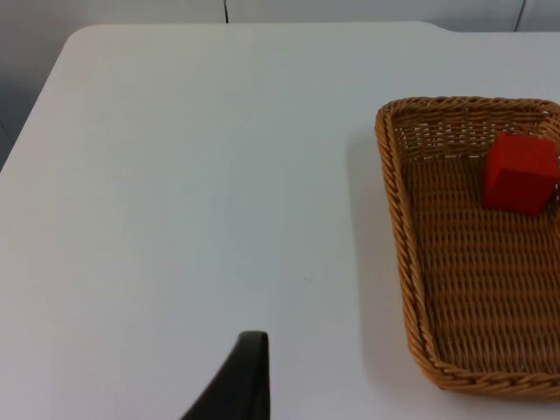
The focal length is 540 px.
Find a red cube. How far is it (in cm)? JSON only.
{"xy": [521, 174], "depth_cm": 46.2}
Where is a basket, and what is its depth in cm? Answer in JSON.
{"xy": [479, 269], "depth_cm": 46.1}
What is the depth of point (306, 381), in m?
0.411
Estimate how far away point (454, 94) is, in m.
0.639
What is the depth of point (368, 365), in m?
0.418
